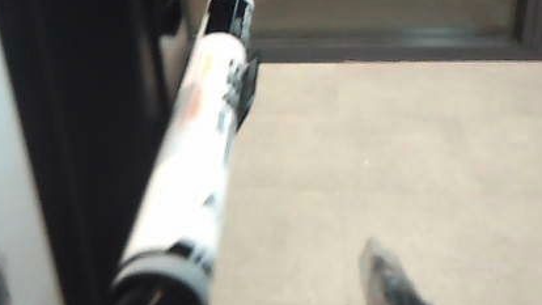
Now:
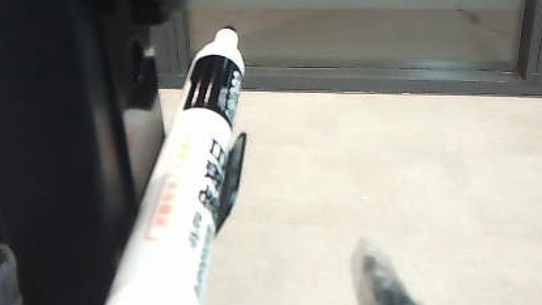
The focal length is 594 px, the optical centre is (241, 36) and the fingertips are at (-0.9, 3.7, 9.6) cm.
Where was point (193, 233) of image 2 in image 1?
[219, 125]
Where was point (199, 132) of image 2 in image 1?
[219, 51]
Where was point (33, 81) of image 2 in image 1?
out of view
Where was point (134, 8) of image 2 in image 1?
out of view
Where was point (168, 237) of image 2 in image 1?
[199, 126]
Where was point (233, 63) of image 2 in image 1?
[244, 0]
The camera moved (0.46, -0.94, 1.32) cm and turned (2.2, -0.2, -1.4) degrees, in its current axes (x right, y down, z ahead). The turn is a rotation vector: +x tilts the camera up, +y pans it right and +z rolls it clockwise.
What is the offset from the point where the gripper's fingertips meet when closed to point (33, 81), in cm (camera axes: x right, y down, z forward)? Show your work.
Same point in image 1: out of view, so can't triangulate
Estimated depth ≈ 8.8 cm
Right of the camera = (x − centre x) × depth / focal length = (33 − 241) × 8.8 / 594 = -3.1 cm
Down from the camera = (y − centre y) × depth / focal length = (81 − 36) × 8.8 / 594 = 0.7 cm
Offset = (right, down, depth) − fingertips = (-3.1, 0.7, 8.8) − (-0.9, 3.7, 9.6) = (-2.2, -3.0, -0.8) cm
Between the fingers? no
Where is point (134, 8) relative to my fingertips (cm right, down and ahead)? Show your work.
Same point in image 1: out of view, so can't triangulate
Estimated depth ≈ 9.4 cm
Right of the camera = (x − centre x) × depth / focal length = (134 − 241) × 9.4 / 594 = -1.7 cm
Down from the camera = (y − centre y) × depth / focal length = (8 − 36) × 9.4 / 594 = -0.4 cm
Offset = (right, down, depth) − fingertips = (-1.7, -0.4, 9.4) − (-0.9, 3.7, 9.6) = (-0.8, -4.1, -0.2) cm
Between the fingers? no
